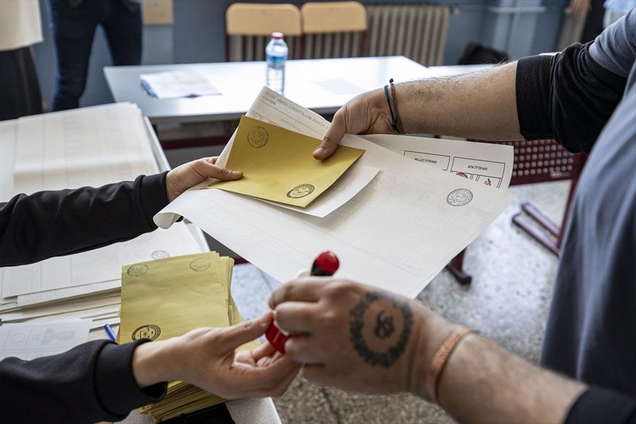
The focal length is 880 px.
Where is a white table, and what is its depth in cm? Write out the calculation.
Pixel: (250, 79)
Edges: (113, 95), (425, 72)
Span in pixels = √((425 - 113)² + (95 - 72)²) = 313 px
Physical span ≈ 115.9 cm
Distance = focal length × physical span / span in pixels = 880 × 115.9 / 313 = 325.9 cm
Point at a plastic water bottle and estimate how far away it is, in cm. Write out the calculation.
Pixel: (276, 62)
Edges: (276, 91), (277, 32)
Span in pixels = √((277 - 276)² + (91 - 32)²) = 59 px
Physical span ≈ 21.3 cm
Distance = focal length × physical span / span in pixels = 880 × 21.3 / 59 = 317.7 cm
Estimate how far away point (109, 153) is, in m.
2.386
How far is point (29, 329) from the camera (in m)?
1.765
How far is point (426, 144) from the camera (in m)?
1.845
